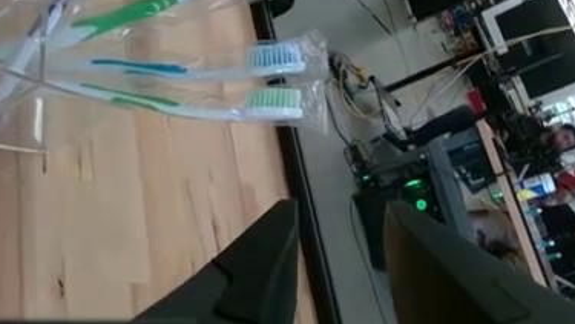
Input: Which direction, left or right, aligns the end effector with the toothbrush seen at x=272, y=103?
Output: The toothbrush seen at x=272, y=103? left.
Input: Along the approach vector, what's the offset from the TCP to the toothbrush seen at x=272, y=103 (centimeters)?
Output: Around 14.2 centimetres to go.
